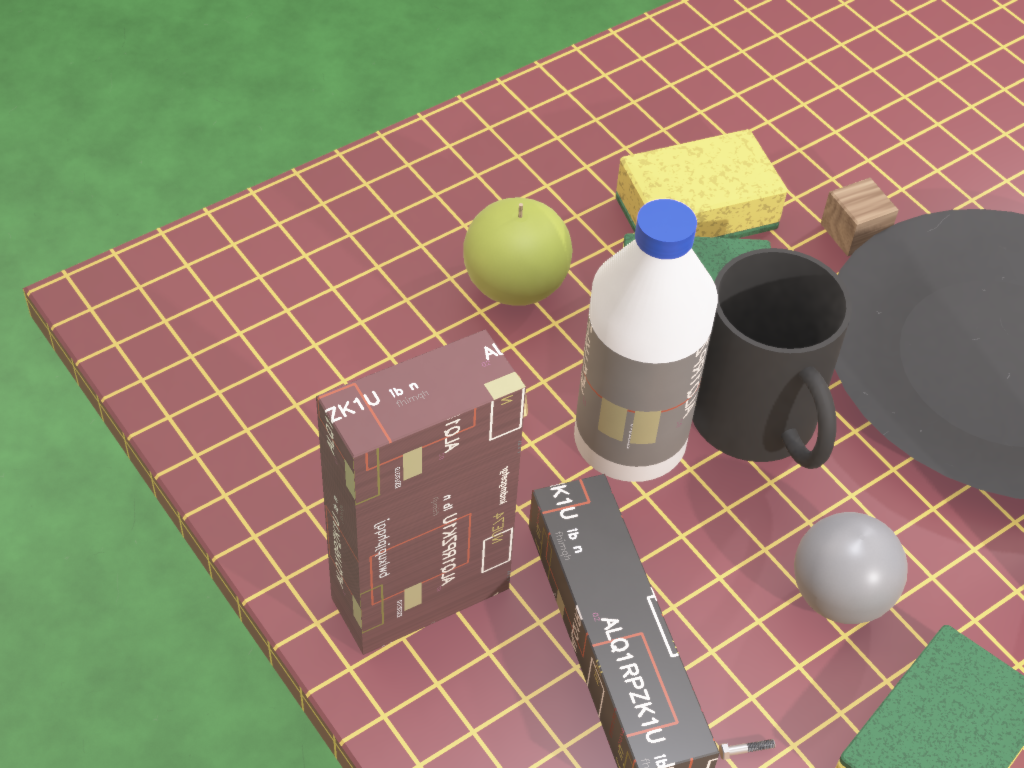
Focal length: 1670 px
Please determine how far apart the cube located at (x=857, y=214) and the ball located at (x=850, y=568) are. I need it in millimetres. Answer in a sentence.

The distance from the cube located at (x=857, y=214) to the ball located at (x=850, y=568) is 282 mm.

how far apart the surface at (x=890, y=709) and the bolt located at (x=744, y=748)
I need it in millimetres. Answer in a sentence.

The actual distance between the surface at (x=890, y=709) and the bolt located at (x=744, y=748) is close to 77 mm.

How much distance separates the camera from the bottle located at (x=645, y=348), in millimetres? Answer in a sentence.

The z-distance from the camera to the bottle located at (x=645, y=348) is 865 mm.

